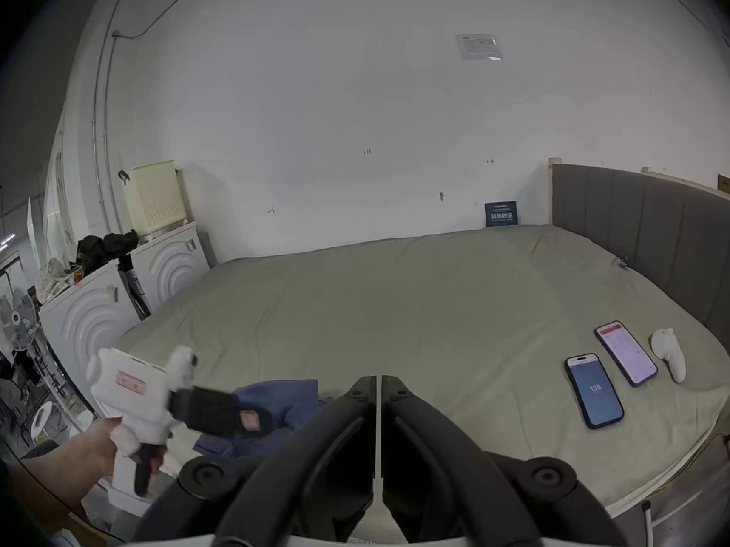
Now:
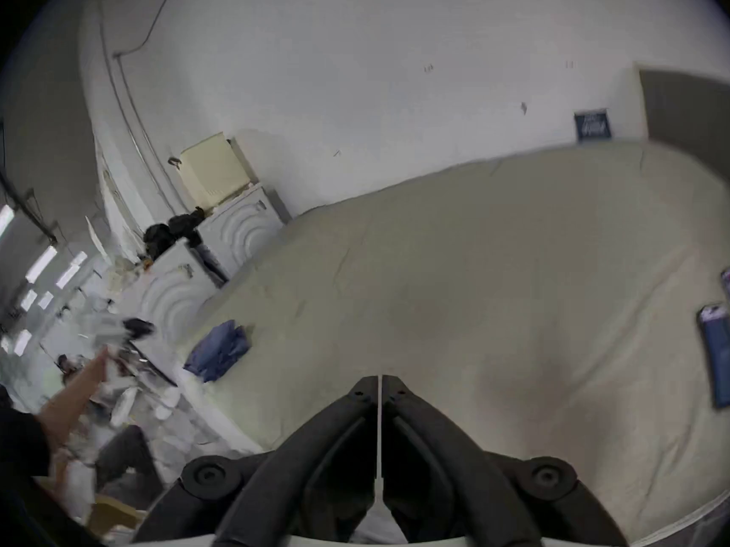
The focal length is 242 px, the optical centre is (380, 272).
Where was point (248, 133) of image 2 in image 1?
[195, 169]
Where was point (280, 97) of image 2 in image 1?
[234, 144]
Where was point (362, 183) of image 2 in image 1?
[288, 244]
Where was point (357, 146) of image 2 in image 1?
[290, 208]
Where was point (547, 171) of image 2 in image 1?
[450, 253]
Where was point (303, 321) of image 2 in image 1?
[223, 363]
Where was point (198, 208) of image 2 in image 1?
[133, 232]
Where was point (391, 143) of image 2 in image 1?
[321, 212]
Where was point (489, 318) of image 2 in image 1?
[375, 371]
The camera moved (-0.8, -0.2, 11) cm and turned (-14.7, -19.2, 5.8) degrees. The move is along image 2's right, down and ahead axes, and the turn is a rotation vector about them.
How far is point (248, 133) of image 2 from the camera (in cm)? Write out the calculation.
Same point in image 1: (195, 169)
Lens distortion: too large to triangulate
Estimated depth ≈ 131.1 cm
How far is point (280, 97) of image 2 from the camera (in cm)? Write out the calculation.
Same point in image 1: (234, 144)
Lens distortion: too large to triangulate
Estimated depth ≈ 107.8 cm
